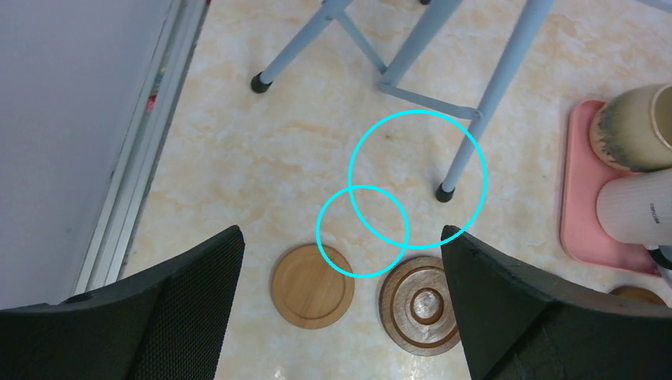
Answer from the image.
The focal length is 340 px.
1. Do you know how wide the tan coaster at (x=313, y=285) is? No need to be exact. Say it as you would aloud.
Four inches
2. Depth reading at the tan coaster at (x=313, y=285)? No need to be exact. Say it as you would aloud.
Fifteen inches
